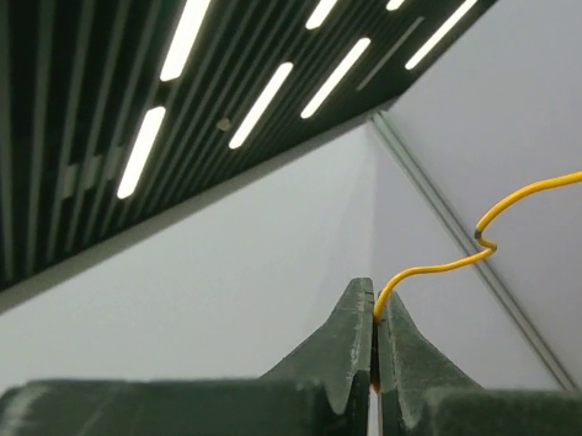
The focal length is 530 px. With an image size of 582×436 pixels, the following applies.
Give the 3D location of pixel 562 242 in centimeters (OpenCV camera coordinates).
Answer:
(50.9, 4.6, 92.9)

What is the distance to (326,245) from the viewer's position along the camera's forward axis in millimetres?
965

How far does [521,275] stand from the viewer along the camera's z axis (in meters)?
1.03

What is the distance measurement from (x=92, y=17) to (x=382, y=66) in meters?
2.51

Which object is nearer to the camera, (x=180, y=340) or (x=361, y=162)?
(x=180, y=340)

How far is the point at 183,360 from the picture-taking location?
2.597ft

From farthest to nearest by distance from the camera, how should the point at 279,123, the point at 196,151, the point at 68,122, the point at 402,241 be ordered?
the point at 279,123 > the point at 196,151 > the point at 68,122 > the point at 402,241

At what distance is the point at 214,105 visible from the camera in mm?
3840

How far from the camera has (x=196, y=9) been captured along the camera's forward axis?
2.94 metres

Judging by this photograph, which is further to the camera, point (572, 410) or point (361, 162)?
point (361, 162)

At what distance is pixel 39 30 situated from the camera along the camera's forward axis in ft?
8.38

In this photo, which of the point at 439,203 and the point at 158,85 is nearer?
the point at 439,203

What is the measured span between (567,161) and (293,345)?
0.56 meters

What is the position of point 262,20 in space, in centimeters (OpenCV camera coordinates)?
(-16.0, -121.4, 335.6)

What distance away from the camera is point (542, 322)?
40.97 inches

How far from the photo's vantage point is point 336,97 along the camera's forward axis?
185.39 inches

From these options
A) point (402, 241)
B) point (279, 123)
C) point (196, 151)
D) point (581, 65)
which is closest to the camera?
point (581, 65)

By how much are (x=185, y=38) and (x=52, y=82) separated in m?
0.71

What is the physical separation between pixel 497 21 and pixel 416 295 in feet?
1.68

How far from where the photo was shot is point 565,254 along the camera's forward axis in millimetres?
937

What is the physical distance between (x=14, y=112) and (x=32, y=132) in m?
0.19

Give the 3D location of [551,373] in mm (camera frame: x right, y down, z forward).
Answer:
(554, 334, 1051)

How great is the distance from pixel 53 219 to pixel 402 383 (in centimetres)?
409.3
